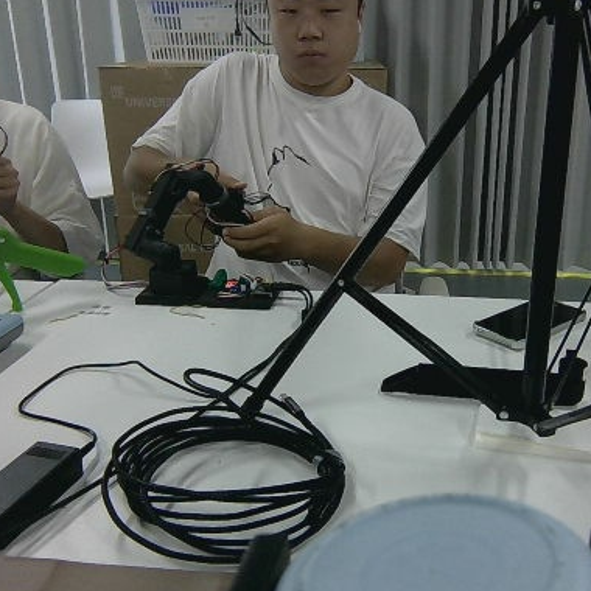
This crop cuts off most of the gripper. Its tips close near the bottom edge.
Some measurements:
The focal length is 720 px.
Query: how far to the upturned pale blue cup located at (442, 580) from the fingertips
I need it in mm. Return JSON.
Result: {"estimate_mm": 39}
